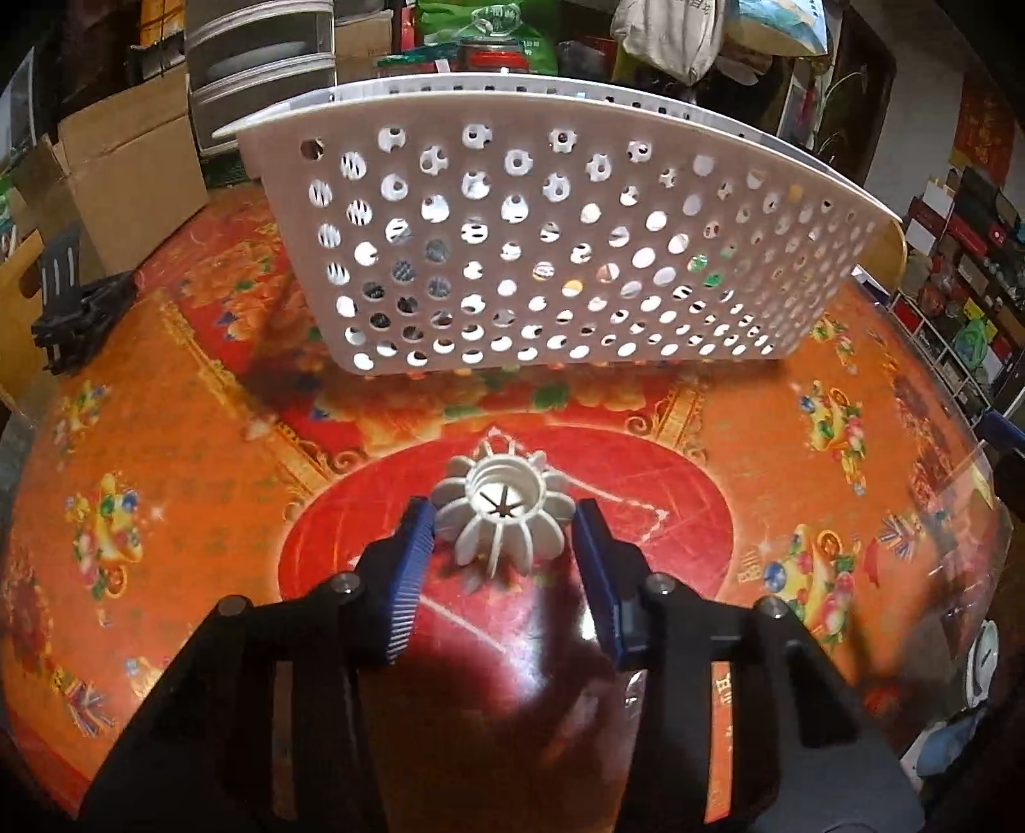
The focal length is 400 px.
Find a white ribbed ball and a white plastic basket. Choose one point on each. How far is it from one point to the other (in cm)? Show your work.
White ribbed ball: pixel (503, 519), depth ≈ 10.9 cm
White plastic basket: pixel (551, 257), depth ≈ 12.3 cm
Gap across the image ≈ 8.3 cm
Depth gap = 12.3 - 10.9 = 1.4 cm
Straight-line distance = sqrt(gap across the image^2 + depth gap^2) = sqrt(8.3^2 + 1.4^2) = 8.4 cm
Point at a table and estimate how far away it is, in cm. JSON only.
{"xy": [801, 487], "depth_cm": 15.0}
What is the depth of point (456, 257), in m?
0.119
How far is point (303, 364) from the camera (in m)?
0.185
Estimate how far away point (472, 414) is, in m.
0.170
